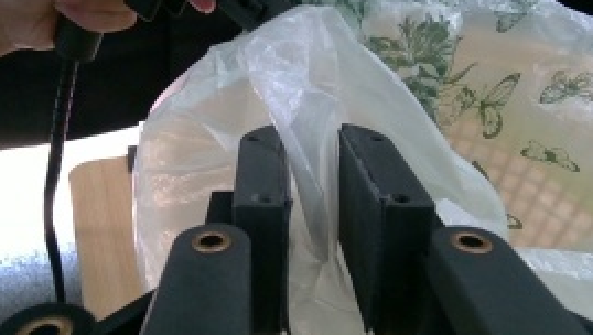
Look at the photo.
- Taking depth into account, what's the distance between point column 131, row 67 and point column 303, row 159?
A: 126.4 cm
B: 71.3 cm
C: 22.7 cm
D: 40.2 cm
- A: 126.4 cm
- How far back is point column 80, row 104 relative to point column 239, row 225, as seen by the camera?
A: 119.1 cm
B: 60.8 cm
- A: 119.1 cm
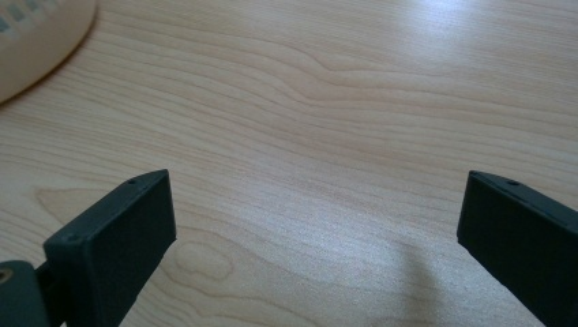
- Taking depth into account, what's the distance between point column 37, row 102 and point column 352, row 254?
A: 41.7 cm
B: 13.3 cm
C: 28.5 cm
D: 19.5 cm
- D: 19.5 cm
- How far back is point column 416, row 105 relative to point column 352, row 254, as seen by the camera?
A: 1.7 cm
B: 0.8 cm
C: 0.4 cm
D: 3.6 cm
- D: 3.6 cm
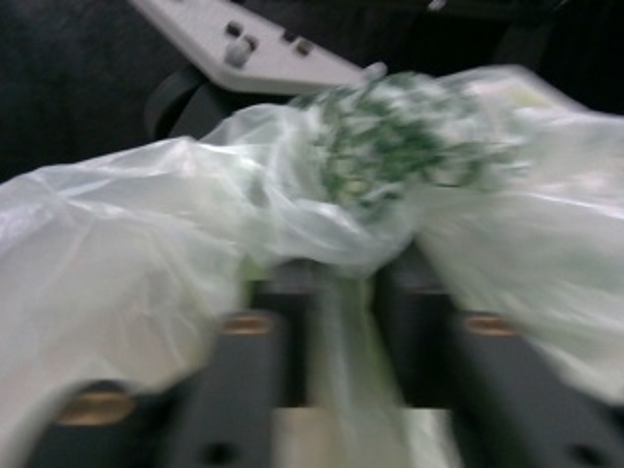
- Taking depth into account, what's the distance between point column 389, row 51 and point column 562, row 32?
A: 13.4 cm
B: 27.5 cm
C: 114.8 cm
D: 56.2 cm
- D: 56.2 cm
- How far back is point column 539, row 57 relative to point column 129, row 133, as seen by the camera?
A: 46.7 cm
B: 28.3 cm
- B: 28.3 cm
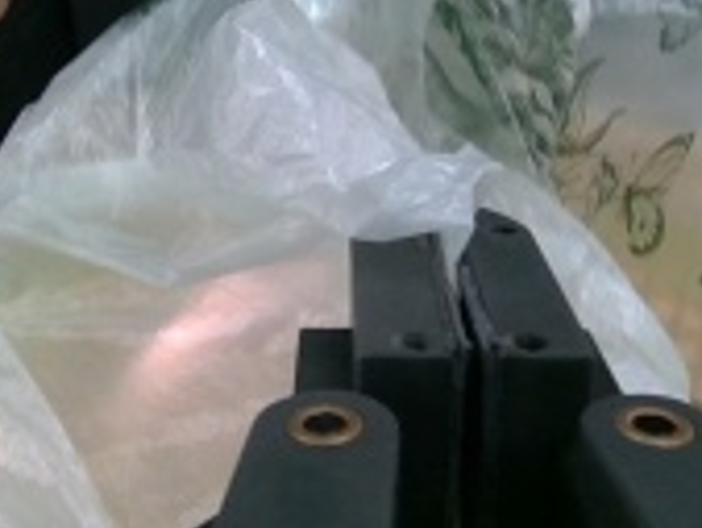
- Taking depth into account, what's the distance between point column 450, row 384 and point column 280, row 351?
A: 1.5 cm
B: 2.2 cm
C: 3.3 cm
D: 4.8 cm
- D: 4.8 cm
- How far back is point column 280, row 172 relative to point column 508, row 471, as seen by the camera?
A: 3.3 cm
B: 4.6 cm
- B: 4.6 cm
